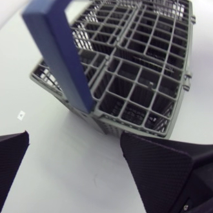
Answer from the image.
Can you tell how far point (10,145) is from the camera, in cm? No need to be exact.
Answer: 7 cm
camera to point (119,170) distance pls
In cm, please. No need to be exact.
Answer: 21 cm
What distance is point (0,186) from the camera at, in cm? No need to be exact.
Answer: 5 cm
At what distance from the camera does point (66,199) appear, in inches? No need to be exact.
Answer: 8 in
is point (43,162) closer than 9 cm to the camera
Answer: no
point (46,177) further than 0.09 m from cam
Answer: yes
